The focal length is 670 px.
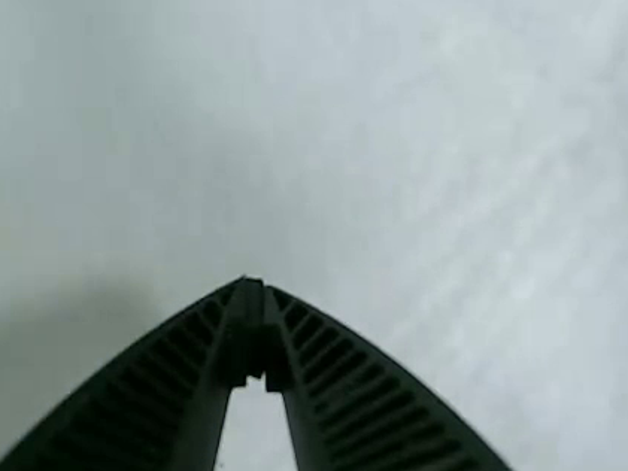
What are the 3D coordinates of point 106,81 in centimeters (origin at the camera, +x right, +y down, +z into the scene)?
(-4.9, -3.6, 15.7)

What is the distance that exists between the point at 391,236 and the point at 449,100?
1.43 inches

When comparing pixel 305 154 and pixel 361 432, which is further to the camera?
pixel 305 154

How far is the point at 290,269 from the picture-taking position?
0.496 ft

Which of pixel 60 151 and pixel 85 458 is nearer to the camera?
pixel 85 458

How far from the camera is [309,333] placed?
11.7cm

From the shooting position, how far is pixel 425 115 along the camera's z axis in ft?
0.52

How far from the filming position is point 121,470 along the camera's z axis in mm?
85

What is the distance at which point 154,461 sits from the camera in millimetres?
87

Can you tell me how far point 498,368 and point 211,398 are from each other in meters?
0.07

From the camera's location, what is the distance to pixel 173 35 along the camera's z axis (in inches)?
6.28

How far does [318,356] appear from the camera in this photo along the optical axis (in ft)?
0.35

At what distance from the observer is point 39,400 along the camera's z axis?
14.3 centimetres

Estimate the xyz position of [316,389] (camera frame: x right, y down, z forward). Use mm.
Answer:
(0, 23, 101)

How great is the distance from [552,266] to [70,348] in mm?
108

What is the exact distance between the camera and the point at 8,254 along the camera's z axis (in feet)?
0.49

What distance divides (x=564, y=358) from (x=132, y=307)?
96 millimetres

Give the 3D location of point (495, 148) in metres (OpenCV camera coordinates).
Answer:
(0.043, -0.021, 0.159)

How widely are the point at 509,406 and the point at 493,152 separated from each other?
2.25 inches

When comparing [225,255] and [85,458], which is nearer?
[85,458]

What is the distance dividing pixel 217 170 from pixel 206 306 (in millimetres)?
43
